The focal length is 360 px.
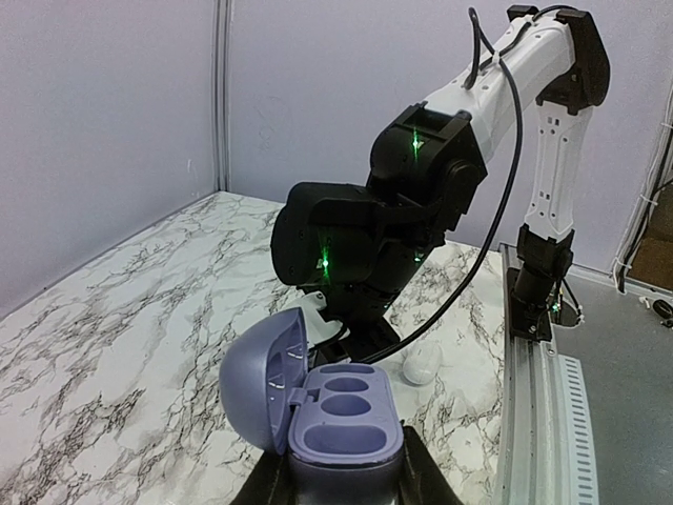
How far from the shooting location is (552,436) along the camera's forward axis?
32.1 centimetres

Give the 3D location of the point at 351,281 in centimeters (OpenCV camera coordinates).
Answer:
(0.6, 1.6, 25.8)

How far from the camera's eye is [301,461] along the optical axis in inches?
2.56

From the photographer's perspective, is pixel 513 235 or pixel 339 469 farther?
pixel 513 235

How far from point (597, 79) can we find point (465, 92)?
192 mm

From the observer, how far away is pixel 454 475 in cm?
28.7

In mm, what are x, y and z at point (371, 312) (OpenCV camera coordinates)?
(25, 47, 308)

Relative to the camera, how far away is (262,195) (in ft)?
3.001

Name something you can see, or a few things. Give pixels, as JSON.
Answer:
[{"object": "open charging case", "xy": [342, 416]}]

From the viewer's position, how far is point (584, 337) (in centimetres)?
47.1

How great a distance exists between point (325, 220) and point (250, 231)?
0.490 m

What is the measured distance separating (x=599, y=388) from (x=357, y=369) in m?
0.461

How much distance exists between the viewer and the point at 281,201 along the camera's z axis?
0.901 meters

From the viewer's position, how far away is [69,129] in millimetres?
471

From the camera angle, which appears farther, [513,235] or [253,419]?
[513,235]

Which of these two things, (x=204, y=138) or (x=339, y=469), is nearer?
(x=339, y=469)

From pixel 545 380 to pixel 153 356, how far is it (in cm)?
50.2

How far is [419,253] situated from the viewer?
276 millimetres
